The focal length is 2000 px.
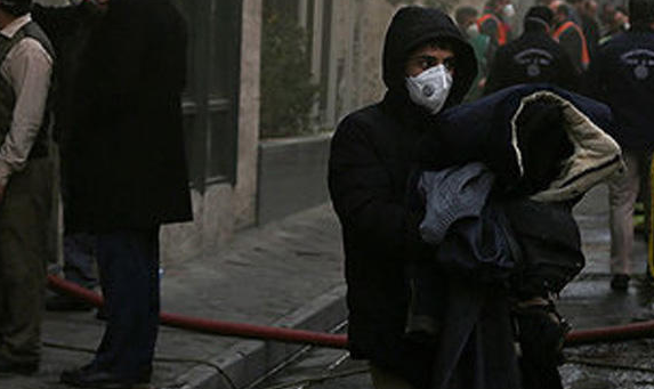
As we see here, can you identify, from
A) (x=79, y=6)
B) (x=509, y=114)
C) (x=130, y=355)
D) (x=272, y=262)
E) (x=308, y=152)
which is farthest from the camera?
(x=308, y=152)

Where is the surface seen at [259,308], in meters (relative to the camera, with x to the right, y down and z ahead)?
(-0.38, 0.65, 11.43)

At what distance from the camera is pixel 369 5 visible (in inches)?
918

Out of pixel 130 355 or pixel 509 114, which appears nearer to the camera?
pixel 509 114

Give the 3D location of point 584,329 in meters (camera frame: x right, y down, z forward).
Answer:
(1.48, 0.78, 11.45)

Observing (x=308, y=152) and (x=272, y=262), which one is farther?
(x=308, y=152)

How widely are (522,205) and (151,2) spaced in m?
3.78

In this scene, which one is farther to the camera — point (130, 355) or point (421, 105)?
point (130, 355)

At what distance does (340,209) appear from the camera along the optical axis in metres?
5.23

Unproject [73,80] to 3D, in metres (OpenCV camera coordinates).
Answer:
(-1.27, -0.57, 10.05)

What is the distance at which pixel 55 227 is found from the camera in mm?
11306

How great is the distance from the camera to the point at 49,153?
882cm

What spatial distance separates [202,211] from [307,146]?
325 cm

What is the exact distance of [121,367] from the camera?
8726 millimetres

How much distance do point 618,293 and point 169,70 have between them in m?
5.30

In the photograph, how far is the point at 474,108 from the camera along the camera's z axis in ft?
16.5

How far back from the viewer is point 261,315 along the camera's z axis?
11187mm

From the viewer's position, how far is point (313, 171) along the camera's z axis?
55.5 ft

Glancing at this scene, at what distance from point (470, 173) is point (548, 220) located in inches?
9.1

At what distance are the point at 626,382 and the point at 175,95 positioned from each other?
2.79m

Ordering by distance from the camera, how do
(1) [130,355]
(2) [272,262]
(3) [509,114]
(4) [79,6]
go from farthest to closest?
1. (2) [272,262]
2. (4) [79,6]
3. (1) [130,355]
4. (3) [509,114]

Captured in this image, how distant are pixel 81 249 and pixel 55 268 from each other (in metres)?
0.26

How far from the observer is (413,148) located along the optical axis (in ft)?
17.4
